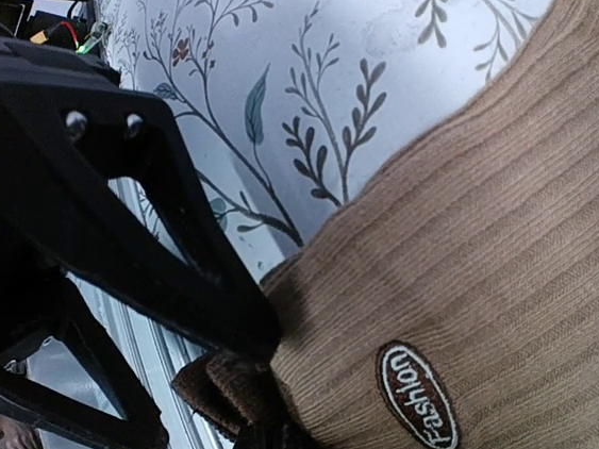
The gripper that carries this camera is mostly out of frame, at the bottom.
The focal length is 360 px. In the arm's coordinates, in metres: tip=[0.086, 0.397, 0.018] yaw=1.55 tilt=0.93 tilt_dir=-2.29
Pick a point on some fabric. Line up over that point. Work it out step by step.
Fabric: at (437, 363)
Going straight down, the gripper lands at: (278, 432)
Error right in the image ~ 0.046 m
Error up in the image ~ 0.027 m
Image right, in the arm's axes = (cos(yaw), sin(yaw)) = (cos(1.55), sin(1.55)) = (0.021, 1.000)
Image up, in the arm's axes = (-sin(yaw), cos(yaw)) = (-1.000, 0.021)
Move = error right * image right + error up * image up = 0.046 * (0.021, 1.000) + 0.027 * (-1.000, 0.021) = (-0.026, 0.047) m
New position = tip + move = (0.086, 0.397) + (-0.026, 0.047) = (0.060, 0.444) m
Distance to move = sqrt((-0.026)**2 + 0.047**2) = 0.054 m
Already lined up (within 0.02 m)? 0.054 >= 0.02, so no
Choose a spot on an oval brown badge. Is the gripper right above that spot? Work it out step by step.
Oval brown badge: at (414, 393)
Going straight down, the gripper lands at: (278, 432)
Error right in the image ~ 0.043 m
Error up in the image ~ 0.020 m
Image right, in the arm's axes = (cos(yaw), sin(yaw)) = (cos(1.55), sin(1.55)) = (0.021, 1.000)
Image up, in the arm's axes = (-sin(yaw), cos(yaw)) = (-1.000, 0.021)
Move = error right * image right + error up * image up = 0.043 * (0.021, 1.000) + 0.020 * (-1.000, 0.021) = (-0.019, 0.043) m
New position = tip + move = (0.086, 0.397) + (-0.019, 0.043) = (0.067, 0.440) m
Distance to move = sqrt((-0.019)**2 + 0.043**2) = 0.047 m
Lined up (within 0.02 m)? 0.047 >= 0.02, so no
